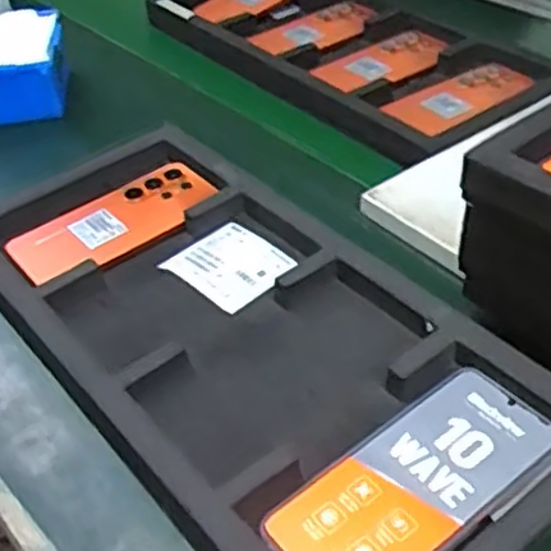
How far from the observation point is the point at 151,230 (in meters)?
0.64

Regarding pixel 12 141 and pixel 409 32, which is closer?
pixel 12 141

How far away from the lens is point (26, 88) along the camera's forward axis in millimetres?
804

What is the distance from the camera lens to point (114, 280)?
0.60 m

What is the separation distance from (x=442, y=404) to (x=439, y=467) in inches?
1.81

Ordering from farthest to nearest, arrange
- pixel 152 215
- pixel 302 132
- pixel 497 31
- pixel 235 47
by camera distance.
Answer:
1. pixel 497 31
2. pixel 235 47
3. pixel 302 132
4. pixel 152 215

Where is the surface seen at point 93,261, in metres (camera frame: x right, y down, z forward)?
(-0.140, -0.011, 0.605)

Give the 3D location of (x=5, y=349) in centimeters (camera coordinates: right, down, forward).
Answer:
(-19.5, 5.4, 56.8)

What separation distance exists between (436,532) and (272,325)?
0.20 metres

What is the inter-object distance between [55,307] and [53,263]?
0.05 metres

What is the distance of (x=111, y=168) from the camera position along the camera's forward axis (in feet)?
2.29

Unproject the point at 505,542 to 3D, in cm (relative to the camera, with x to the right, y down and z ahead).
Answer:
(11.8, 13.7, 39.4)

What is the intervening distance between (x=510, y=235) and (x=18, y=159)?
1.690 ft

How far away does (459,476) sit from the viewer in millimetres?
436

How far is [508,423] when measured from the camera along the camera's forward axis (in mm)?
460

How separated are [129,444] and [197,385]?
0.210 feet

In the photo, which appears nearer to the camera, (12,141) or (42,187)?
(42,187)

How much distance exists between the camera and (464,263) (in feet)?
1.69

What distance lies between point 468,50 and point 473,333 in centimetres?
45.4

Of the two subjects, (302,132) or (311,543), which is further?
(302,132)

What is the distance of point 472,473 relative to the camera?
0.44 meters

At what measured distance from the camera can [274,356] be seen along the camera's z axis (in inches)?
21.16

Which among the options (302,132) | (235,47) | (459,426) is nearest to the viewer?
(459,426)
